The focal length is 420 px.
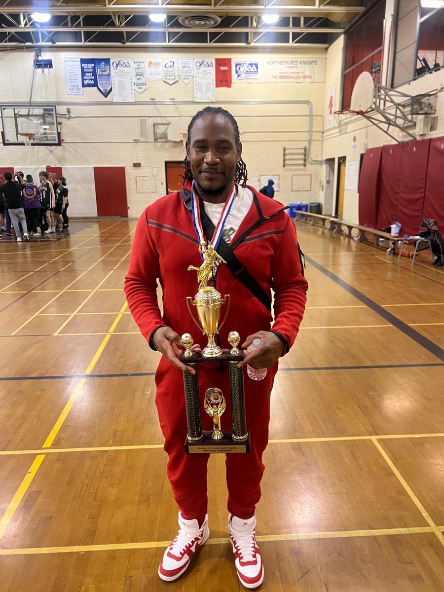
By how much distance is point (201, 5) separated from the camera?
11.2 metres

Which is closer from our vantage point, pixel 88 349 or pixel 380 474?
pixel 380 474

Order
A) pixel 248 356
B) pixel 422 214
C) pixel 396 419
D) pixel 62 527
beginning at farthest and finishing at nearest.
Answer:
pixel 422 214
pixel 396 419
pixel 62 527
pixel 248 356

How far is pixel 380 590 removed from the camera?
1.69 m

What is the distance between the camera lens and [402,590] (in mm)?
1694

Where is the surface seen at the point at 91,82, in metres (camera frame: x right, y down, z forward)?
(-4.93, -8.06, 15.71)

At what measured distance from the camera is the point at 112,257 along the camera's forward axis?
901 cm

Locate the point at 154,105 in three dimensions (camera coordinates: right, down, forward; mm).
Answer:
(-2614, -7349, 16031)

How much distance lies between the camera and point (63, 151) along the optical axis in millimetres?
16406

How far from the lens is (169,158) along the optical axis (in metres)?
16.5

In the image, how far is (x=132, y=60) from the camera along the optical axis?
51.2 feet

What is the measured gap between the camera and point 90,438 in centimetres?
272

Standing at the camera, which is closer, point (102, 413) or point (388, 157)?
point (102, 413)

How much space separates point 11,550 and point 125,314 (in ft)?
11.5

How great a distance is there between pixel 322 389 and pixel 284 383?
31 centimetres

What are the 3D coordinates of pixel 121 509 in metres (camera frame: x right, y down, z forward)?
(-0.52, 1.09, 2.13)

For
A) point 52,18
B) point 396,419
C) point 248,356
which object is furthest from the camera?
point 52,18

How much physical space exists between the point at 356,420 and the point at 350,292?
3509 millimetres

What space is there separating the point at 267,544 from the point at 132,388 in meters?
1.77

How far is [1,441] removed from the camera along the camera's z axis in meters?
2.70

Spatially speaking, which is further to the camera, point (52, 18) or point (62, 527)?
point (52, 18)

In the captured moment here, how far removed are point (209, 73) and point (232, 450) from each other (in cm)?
1679

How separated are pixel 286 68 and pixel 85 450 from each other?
16770mm
